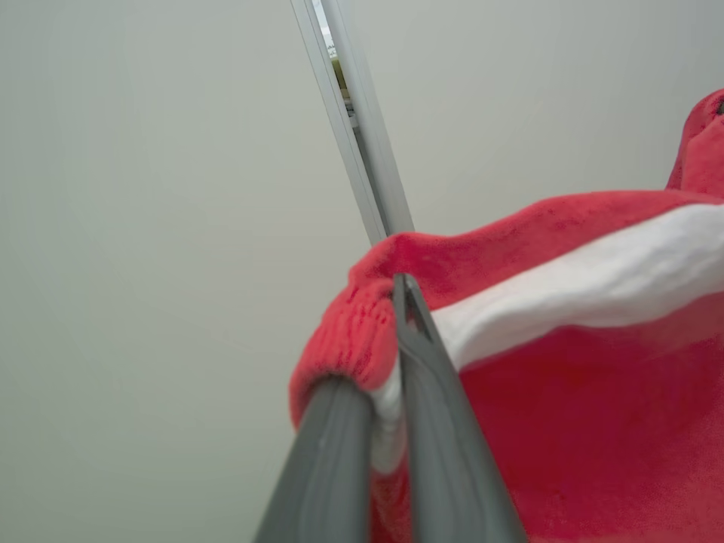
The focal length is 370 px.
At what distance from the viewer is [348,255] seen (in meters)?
0.586

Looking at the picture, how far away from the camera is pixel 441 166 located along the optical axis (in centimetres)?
62.8

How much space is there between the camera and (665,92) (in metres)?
0.774

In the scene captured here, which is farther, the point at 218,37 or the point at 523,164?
the point at 523,164

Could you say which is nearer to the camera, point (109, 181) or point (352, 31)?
point (109, 181)

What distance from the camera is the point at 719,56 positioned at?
2.558ft

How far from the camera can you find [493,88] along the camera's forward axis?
2.104ft

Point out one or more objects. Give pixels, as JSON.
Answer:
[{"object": "garment", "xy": [594, 391]}]

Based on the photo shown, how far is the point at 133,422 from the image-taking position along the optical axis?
1.696ft

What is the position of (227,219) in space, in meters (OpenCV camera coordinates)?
(-0.185, -0.073, 0.532)

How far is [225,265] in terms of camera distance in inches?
21.09

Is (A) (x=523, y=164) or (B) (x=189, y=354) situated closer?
(B) (x=189, y=354)

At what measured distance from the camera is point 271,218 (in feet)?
1.803

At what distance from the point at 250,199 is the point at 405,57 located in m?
0.334

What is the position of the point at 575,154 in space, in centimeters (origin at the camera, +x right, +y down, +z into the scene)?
(43.3, -23.9, 71.3)

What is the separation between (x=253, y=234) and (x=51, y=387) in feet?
1.048

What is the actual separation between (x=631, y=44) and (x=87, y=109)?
0.983m

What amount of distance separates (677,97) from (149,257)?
112.6cm
